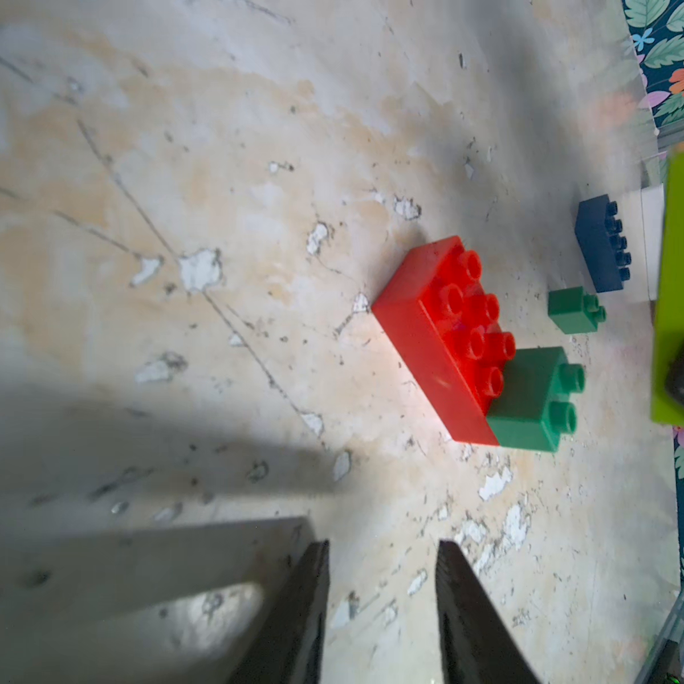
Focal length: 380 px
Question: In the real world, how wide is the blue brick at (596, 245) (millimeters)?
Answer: 34 millimeters

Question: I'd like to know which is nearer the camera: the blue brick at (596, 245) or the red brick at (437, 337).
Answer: the red brick

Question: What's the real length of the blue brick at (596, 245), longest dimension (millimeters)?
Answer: 72 millimeters

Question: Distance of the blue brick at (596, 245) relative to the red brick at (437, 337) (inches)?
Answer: 9.0 inches

